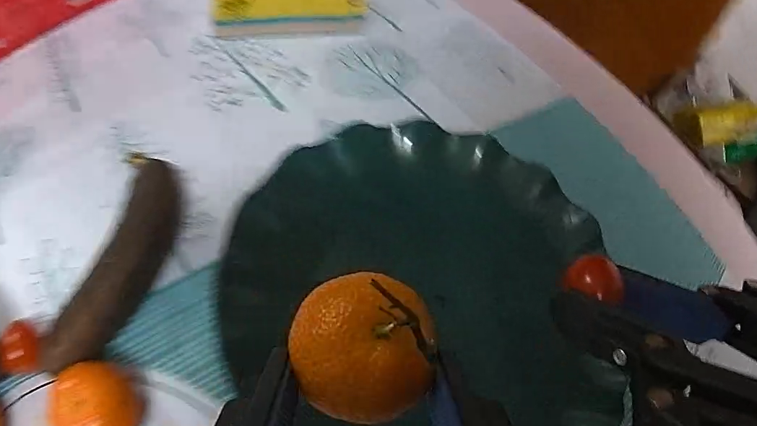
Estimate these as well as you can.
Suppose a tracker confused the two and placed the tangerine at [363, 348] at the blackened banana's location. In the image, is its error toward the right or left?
Left
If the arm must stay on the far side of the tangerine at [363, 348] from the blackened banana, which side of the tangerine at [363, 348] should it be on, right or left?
Right
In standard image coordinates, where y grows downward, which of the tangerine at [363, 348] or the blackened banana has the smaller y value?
The blackened banana
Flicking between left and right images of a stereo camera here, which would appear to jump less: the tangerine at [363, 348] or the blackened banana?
The blackened banana
